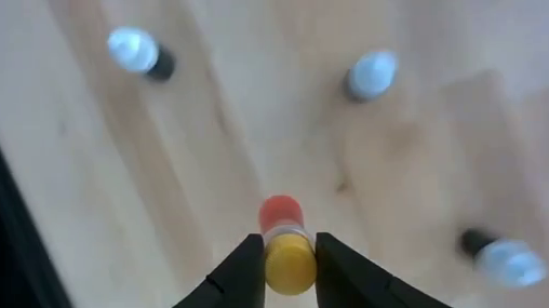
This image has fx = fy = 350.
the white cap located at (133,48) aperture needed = 23 millimeters
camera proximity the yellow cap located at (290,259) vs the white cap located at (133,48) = the yellow cap
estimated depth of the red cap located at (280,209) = 157 millimeters
